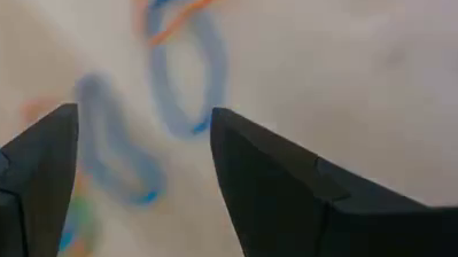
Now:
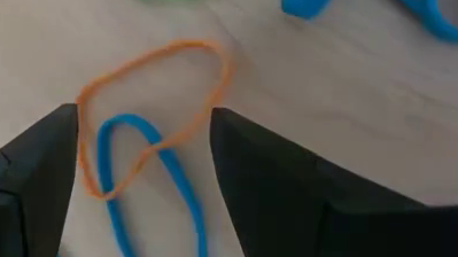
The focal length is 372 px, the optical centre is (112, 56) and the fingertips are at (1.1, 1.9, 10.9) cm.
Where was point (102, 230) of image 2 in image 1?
[144, 74]
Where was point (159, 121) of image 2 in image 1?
out of view
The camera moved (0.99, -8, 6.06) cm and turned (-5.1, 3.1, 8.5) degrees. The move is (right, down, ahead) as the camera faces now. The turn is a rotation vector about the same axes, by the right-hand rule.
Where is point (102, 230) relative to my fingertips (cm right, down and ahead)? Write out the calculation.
Match in image 1: (144, 74)
Lens distortion: small
Corrected for the turn = (144, 74) rotated by (5.1, -3.1, -8.5) degrees = (124, 38)
Disparity in y = 38 - 230 = -192 px
Pixels from centre = 38 - 56 = -18 px
Depth = (focal length · move down - pixels from centre · move ahead) / disparity = (372 · (-8) - (-18) · 6.06) / (-192) = (-2976 - (-109.08)) / (-192) = -2866.92 / (-192) = 14.9 cm
Right of the camera = (x - centre x) · depth / focal length = (102 - 112) · 14.9 / 372 = -0.4 cm
Down from the camera = (y - centre y) · depth / focal length = (230 - 56) · 14.9 / 372 = 7.0 cm
From the fingertips = (right, down, depth) - fingertips = (-0.4, 7.0, 14.9) - (1.1, 1.9, 10.9) = (-1.5, 5.1, 4.0) cm
Between the fingers? no
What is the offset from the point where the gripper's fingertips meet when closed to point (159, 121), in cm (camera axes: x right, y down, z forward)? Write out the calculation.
Match in image 1: out of view, so can't triangulate
Depth by eye ≈ 13.5 cm
Right of the camera = (x - centre x) · depth / focal length = (159 - 112) · 13.5 / 372 = 1.7 cm
Down from the camera = (y - centre y) · depth / focal length = (121 - 56) · 13.5 / 372 = 2.4 cm
From the fingertips = (right, down, depth) - fingertips = (1.7, 2.4, 13.5) - (1.1, 1.9, 10.9) = (0.6, 0.5, 2.6) cm
Between the fingers? no
